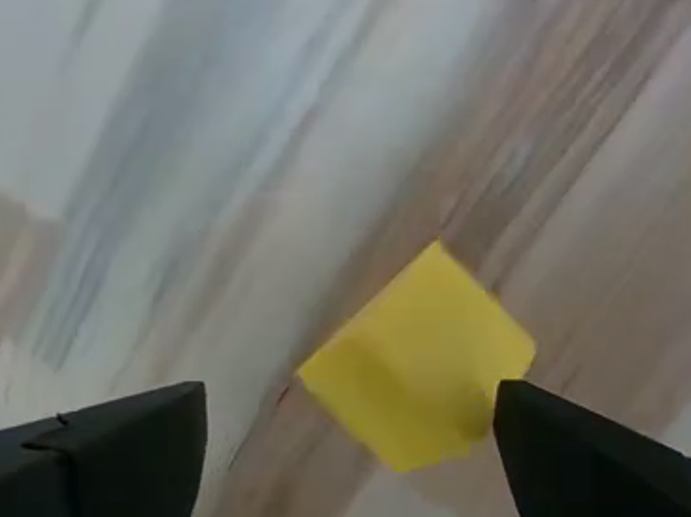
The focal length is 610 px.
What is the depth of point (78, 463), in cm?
6.6
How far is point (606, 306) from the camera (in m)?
0.130
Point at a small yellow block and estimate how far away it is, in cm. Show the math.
Position in the image: (404, 374)
Endpoints: (356, 437), (494, 300)
Size in pixels = √((494 − 356)² + (437 − 300)²) = 194 px
True size ≈ 3.9 cm
Distance = focal length × true size / size in pixels = 610 × 3.9 / 194 = 12.3 cm
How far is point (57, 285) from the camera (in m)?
0.147
